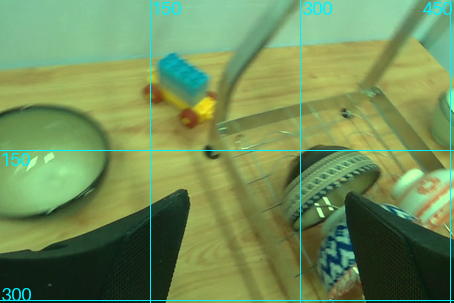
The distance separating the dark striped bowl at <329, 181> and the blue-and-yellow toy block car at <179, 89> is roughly twenty-four centimetres.
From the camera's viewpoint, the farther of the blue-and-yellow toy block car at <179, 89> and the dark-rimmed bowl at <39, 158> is the blue-and-yellow toy block car.
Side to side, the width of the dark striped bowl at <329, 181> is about nine centimetres.
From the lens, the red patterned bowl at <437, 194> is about twenty-nine centimetres away.
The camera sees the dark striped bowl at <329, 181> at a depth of twenty-six centimetres.
